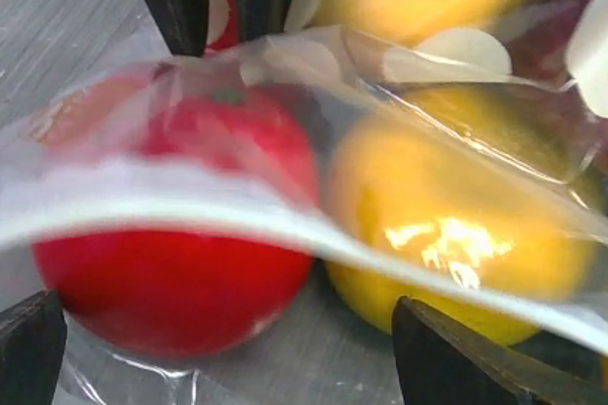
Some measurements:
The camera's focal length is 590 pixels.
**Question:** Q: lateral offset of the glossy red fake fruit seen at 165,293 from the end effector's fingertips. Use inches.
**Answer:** 0.5 in to the left.

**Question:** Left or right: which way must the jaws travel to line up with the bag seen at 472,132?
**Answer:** Right.

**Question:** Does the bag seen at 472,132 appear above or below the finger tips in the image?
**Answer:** Above.

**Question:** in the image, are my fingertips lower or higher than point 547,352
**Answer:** Higher.

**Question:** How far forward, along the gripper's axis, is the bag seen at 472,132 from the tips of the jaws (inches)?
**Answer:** 0.8 in.

